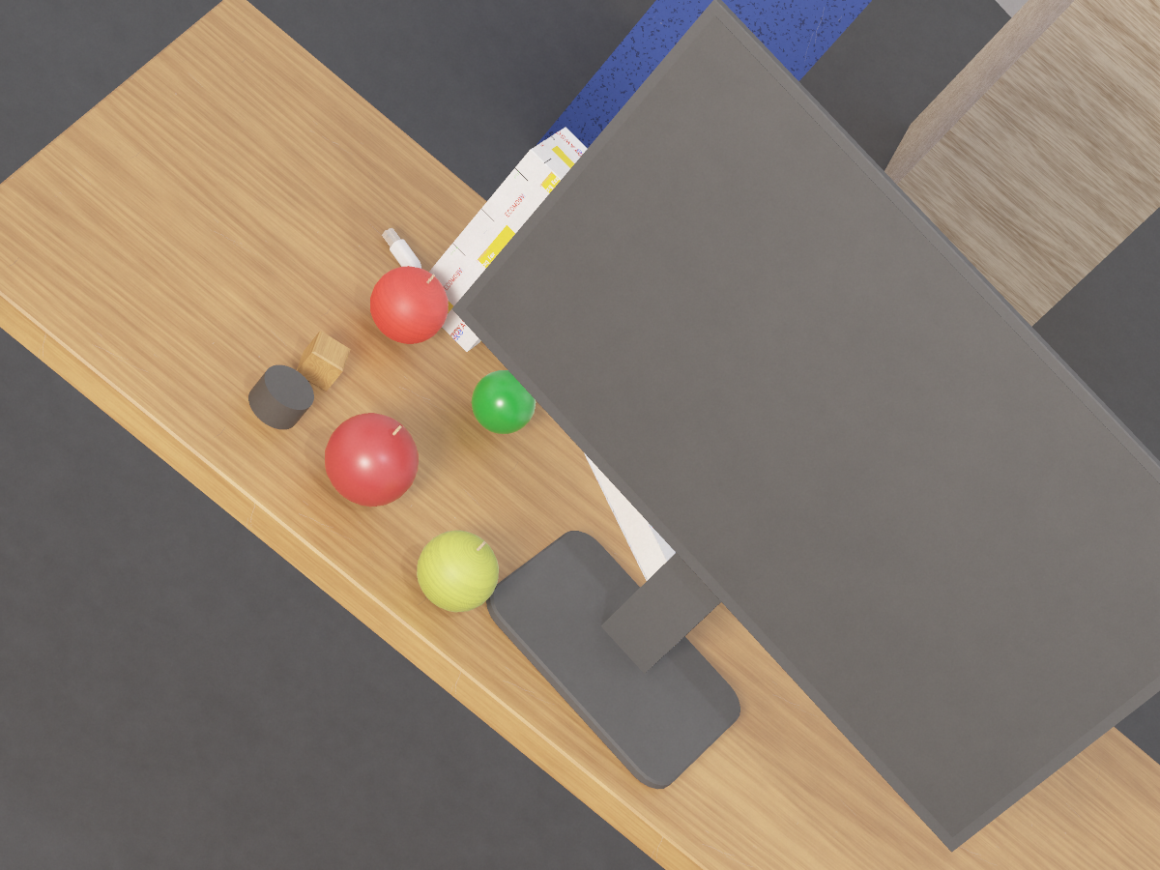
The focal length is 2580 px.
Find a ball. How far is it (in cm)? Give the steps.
Position in the image: (502, 403)
Edge pixels: (479, 381), (522, 427)
Size in pixels = √((522 - 479)² + (427 - 381)²) = 63 px
Physical size ≈ 5.5 cm
Depth = focal length · physical size / size in pixels = 2580 · 5.5 / 63 = 225.2 cm
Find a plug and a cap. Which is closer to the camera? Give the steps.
Plug: pixel (400, 249), depth ≈ 236.2 cm
Cap: pixel (280, 397), depth ≈ 211.8 cm
Comparison: 211.8 < 236.2
Closer: cap
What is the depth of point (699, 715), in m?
2.205
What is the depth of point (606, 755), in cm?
212.2
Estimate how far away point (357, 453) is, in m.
2.087
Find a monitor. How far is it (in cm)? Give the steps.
Position in the image: (816, 453)
Edge pixels: (523, 225), (1047, 777)
Size in pixels = √((1047 - 523)² + (777 - 225)²) = 761 px
Physical size ≈ 60.4 cm
Depth = focal length · physical size / size in pixels = 2580 · 60.4 / 761 = 204.8 cm
